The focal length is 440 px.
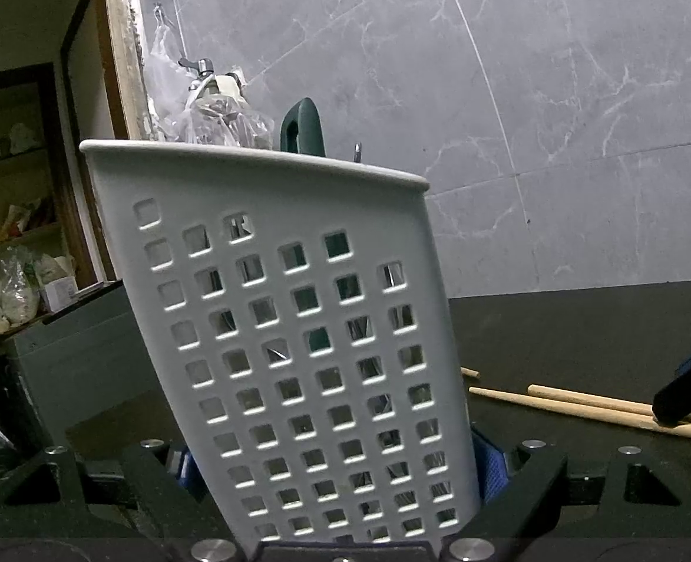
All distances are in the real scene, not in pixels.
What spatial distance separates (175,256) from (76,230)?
2.006 m

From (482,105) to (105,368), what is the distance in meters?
1.068

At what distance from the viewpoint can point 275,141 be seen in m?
0.629

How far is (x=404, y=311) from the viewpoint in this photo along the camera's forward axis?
9.0cm

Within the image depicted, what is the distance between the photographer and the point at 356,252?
8.6 cm

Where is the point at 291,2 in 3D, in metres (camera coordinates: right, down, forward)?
(-0.089, -0.464, 0.624)

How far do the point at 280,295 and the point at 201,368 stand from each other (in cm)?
2.4

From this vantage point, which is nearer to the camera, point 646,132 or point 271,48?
point 646,132

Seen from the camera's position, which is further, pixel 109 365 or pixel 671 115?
pixel 109 365

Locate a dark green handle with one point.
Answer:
[302,126]

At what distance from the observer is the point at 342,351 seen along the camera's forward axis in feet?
0.289

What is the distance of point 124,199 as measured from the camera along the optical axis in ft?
0.273

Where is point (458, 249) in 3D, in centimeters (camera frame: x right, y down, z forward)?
(14.6, -4.2, 56.2)

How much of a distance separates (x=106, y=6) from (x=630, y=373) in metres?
1.162

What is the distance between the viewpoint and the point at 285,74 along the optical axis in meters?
0.679

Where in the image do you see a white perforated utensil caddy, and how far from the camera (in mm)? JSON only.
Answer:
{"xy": [280, 324], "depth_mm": 87}

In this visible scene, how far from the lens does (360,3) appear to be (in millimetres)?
545

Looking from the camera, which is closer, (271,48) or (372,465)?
(372,465)

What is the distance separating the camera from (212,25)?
0.770 metres
